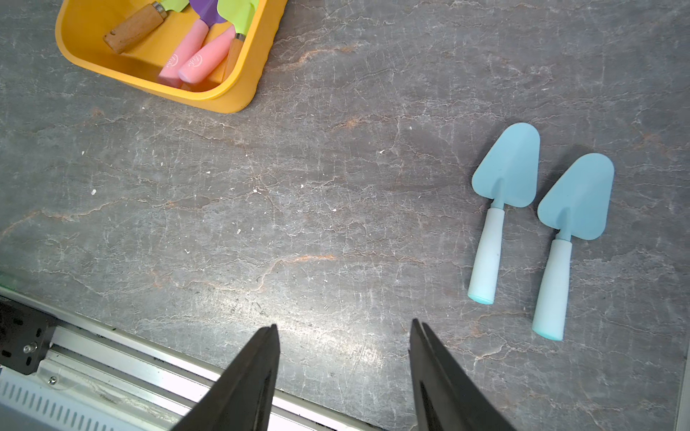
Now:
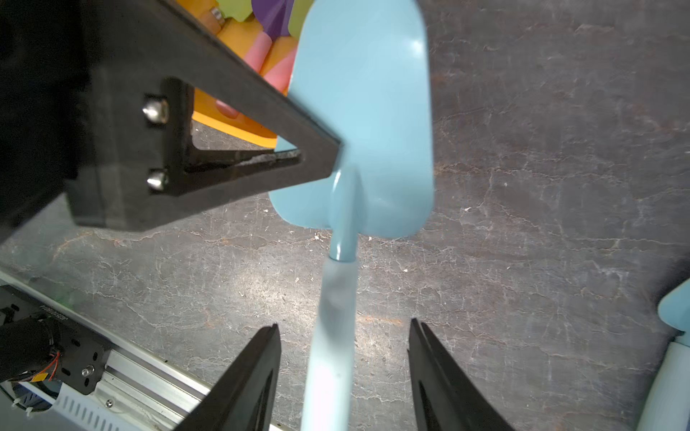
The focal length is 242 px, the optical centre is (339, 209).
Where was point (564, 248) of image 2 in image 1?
[462, 174]
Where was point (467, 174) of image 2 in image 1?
[378, 123]
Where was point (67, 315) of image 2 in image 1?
[10, 297]
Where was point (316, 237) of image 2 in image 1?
[254, 190]
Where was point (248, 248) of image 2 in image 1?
[193, 208]
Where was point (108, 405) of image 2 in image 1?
[51, 383]
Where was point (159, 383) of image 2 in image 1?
[107, 352]
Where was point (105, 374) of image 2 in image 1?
[49, 352]
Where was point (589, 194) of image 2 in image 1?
[476, 129]
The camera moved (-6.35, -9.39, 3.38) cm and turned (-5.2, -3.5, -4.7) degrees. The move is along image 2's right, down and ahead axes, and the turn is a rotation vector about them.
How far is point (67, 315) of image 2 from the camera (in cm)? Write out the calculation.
In image 1: (10, 297)
Lens distortion: small
Without the rotation = (10, 297) rotated by (5.2, 3.5, 4.7) degrees = (51, 244)
Parallax in y = 244 - 315 = -71 px
Pixels from centre = 244 - 209 = 35 px
Depth = (focal length * move down - pixels from centre * move ahead) / parallax = (242 * (-9.39) - 35 * 3.38) / (-71) = (-2272.38 - 118.3) / (-71) = -2390.68 / (-71) = 33.7 cm
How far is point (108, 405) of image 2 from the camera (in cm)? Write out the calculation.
In image 1: (51, 383)
Lens distortion: small, but non-square pixels can throw off triangulation
Estimated depth ~ 32.2 cm
